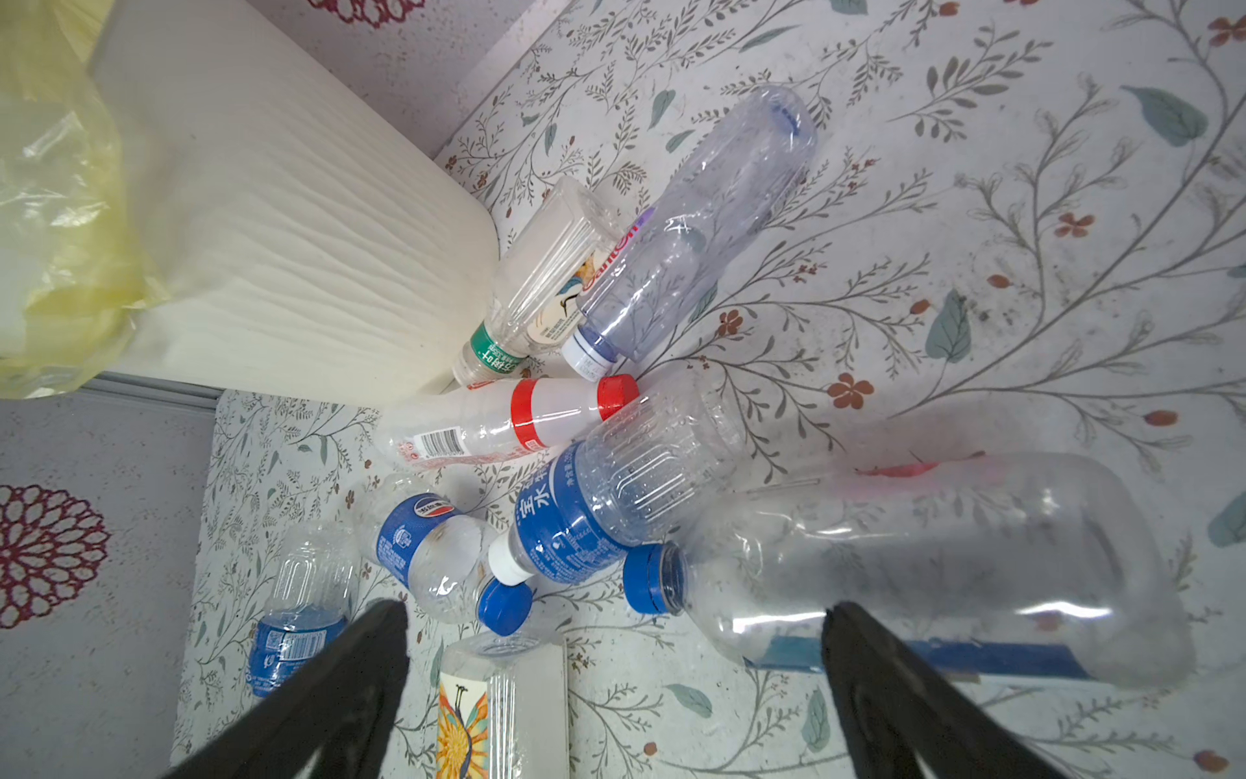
the blue cap @ (503, 607) width across	31 mm
